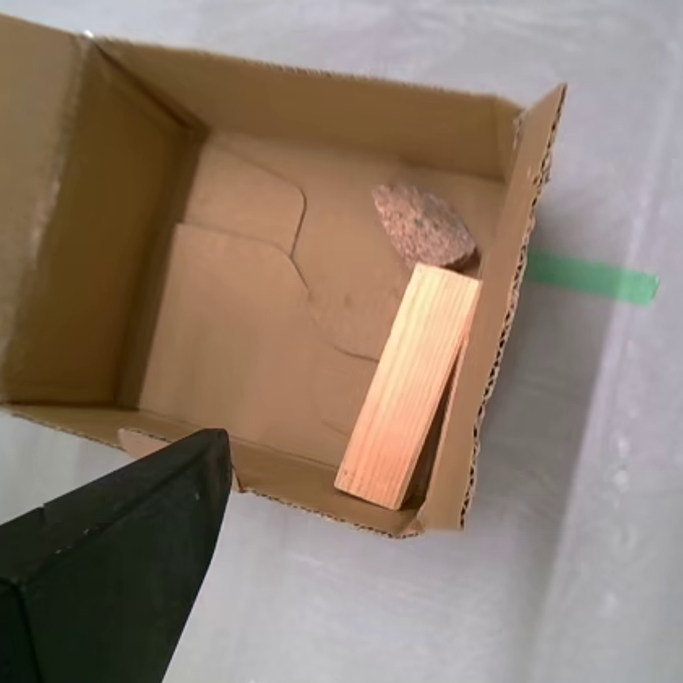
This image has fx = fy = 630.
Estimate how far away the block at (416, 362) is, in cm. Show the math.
Real span ≈ 12.2 cm
Edge pixels: (366, 498), (451, 272)
Apparent span = √((451 − 366)² + (498 − 272)²) = 241 px
Depth = focal length × real span ÷ apparent span = 630 × 12.2 ÷ 241 = 31.9 cm
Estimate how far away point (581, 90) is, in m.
0.388
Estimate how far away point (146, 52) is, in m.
0.329
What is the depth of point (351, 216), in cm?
39.9
